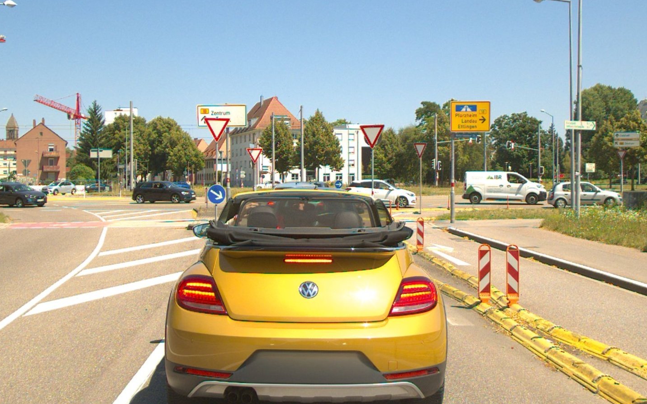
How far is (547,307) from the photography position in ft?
29.9

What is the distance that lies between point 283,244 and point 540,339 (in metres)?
3.48

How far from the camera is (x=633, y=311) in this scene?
9058 millimetres

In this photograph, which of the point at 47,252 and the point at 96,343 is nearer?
the point at 96,343

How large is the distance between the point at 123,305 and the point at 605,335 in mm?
5670

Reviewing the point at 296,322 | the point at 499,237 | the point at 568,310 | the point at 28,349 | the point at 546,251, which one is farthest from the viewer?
the point at 499,237

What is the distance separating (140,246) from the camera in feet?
58.8

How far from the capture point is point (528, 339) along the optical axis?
7197mm

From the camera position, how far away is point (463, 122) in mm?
27555

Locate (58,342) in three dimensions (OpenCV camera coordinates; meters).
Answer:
(-2.57, 1.29, 7.10)

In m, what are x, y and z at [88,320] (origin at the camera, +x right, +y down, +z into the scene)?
(-2.63, 1.27, 8.16)

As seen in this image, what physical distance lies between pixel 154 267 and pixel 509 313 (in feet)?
22.8

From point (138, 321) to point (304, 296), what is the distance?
4.42 metres

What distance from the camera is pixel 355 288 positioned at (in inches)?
169

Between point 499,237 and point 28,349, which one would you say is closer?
point 28,349

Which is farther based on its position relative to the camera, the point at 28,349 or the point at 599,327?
the point at 599,327

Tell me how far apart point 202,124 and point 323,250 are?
23.1 metres

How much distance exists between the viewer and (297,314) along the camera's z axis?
4.13 meters

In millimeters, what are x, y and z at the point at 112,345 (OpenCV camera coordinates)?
(-1973, 1279, 6845)

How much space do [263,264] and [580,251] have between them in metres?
12.4

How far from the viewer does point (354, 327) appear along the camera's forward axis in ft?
13.6

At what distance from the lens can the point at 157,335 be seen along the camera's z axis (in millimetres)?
7293

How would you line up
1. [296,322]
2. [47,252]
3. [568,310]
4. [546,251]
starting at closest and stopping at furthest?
[296,322]
[568,310]
[546,251]
[47,252]
